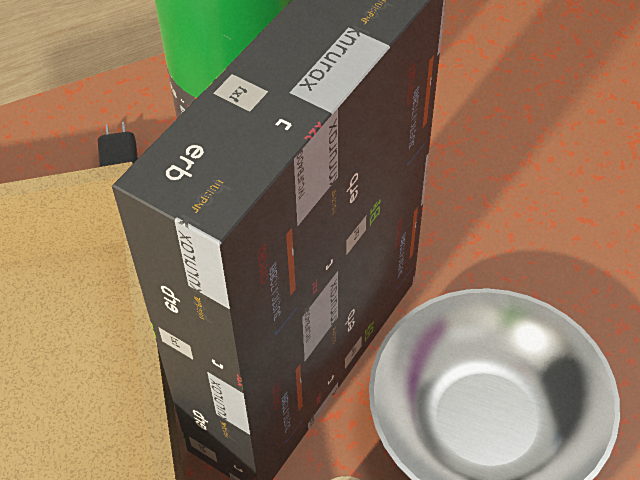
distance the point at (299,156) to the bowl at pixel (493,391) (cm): 29.3
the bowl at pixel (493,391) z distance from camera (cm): 68.1
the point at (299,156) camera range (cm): 45.1
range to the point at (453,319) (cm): 69.0
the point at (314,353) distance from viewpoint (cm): 60.5
